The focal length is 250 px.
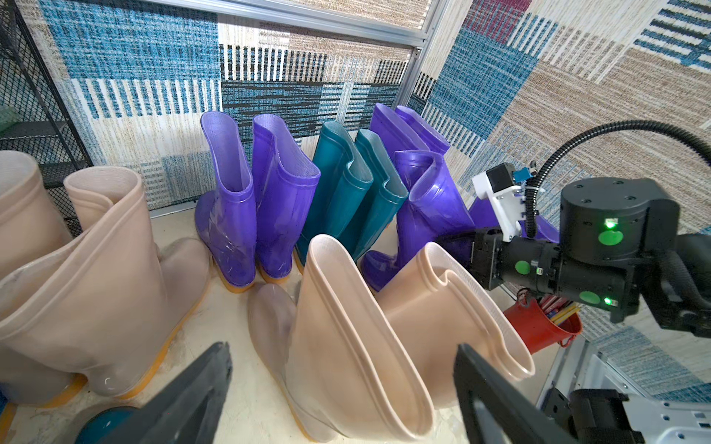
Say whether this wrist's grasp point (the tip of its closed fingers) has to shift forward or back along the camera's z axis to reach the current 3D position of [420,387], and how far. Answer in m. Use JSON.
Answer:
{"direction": "forward", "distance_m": 0.092}

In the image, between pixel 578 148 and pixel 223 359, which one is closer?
pixel 223 359

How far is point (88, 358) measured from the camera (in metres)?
0.238

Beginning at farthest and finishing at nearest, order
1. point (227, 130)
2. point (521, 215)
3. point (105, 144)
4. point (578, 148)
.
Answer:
point (578, 148), point (105, 144), point (227, 130), point (521, 215)

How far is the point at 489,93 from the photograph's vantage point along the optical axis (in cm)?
65.0

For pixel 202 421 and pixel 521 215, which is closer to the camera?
pixel 202 421

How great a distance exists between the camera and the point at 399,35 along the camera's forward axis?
0.661 m

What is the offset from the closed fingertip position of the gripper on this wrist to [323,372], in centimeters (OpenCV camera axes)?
(-2.0, 9.2, 14.6)

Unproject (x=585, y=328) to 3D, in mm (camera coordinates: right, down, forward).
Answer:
(609, 266, 625)

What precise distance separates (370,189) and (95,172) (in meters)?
0.314

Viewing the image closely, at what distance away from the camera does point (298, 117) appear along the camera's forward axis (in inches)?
25.60

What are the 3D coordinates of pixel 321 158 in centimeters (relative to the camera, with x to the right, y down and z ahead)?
(-3.9, -9.5, 44.1)

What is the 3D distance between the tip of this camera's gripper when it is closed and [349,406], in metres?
0.158

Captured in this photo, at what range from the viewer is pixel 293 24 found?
18.99 inches

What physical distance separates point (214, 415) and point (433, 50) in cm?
88.2

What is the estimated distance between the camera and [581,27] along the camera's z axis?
1.624 feet

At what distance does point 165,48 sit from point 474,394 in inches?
21.91

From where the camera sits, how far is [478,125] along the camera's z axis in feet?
2.268

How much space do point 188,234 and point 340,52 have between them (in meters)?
0.527

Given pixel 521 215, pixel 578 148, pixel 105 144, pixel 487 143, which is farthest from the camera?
pixel 487 143

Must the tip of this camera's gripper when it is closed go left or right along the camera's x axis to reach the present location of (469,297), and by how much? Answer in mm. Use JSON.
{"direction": "right", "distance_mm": 140}

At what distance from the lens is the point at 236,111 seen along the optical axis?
54.4cm

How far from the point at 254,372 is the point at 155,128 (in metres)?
0.447

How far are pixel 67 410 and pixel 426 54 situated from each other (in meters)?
1.011

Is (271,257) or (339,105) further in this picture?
(339,105)

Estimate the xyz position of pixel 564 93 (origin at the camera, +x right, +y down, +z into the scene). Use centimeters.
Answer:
(47.9, -24.8, 53.9)

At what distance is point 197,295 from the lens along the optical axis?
0.435 m
